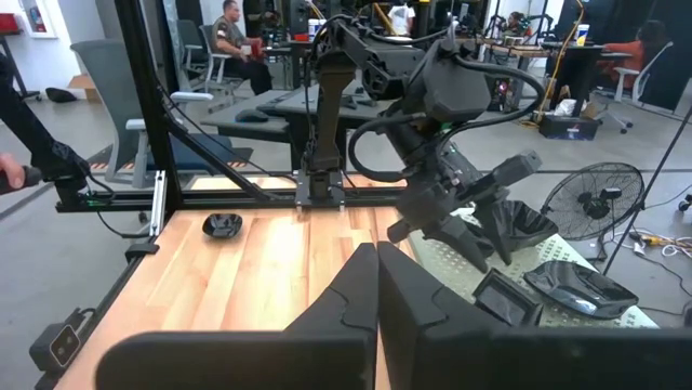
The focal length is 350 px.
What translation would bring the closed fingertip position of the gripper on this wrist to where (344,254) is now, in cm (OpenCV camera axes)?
(-0.9, 9.6, 59.8)

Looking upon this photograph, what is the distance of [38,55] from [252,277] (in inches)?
185.35

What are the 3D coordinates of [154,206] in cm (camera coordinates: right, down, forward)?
(-41.2, 2.1, 76.0)

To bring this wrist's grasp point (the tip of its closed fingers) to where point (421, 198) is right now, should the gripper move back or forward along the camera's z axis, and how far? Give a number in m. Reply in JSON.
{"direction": "forward", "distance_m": 0.277}

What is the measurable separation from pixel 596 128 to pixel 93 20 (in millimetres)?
5558

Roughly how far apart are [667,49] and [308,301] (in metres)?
5.438

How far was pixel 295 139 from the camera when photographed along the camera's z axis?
125.5cm

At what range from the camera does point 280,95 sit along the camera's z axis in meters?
1.449

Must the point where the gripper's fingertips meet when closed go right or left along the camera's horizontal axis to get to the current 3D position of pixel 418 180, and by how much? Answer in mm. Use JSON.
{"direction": "right", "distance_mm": 72}

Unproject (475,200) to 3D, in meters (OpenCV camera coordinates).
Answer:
(0.144, 0.005, 0.386)

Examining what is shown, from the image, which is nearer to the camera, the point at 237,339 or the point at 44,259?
the point at 237,339

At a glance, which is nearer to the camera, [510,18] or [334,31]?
[334,31]

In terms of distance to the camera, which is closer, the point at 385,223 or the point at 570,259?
the point at 570,259

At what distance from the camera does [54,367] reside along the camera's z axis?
0.452 metres

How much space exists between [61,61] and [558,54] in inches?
212.34

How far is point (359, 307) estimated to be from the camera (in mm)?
65

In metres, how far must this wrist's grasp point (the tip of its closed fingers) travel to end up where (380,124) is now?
0.318

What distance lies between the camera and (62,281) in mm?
1698

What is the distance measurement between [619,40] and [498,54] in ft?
4.749

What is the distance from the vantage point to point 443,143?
1.232 feet

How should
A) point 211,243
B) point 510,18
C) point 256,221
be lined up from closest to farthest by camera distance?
point 211,243 → point 256,221 → point 510,18

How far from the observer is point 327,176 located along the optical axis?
861 millimetres

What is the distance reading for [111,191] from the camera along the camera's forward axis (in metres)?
0.860

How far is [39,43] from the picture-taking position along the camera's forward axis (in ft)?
12.130

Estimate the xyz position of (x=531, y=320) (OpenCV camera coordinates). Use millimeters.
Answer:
(196, 129, 364)

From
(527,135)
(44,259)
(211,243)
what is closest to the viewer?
(211,243)

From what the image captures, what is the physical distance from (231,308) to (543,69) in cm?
548.9
